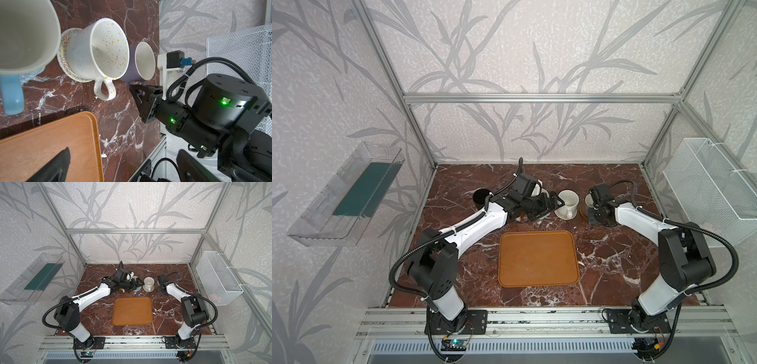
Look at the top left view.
**Question:** Determine whether the blue mug at (8, 28) is within 550 mm of the end-effector fingertips. Reply YES or NO.
**Answer:** YES

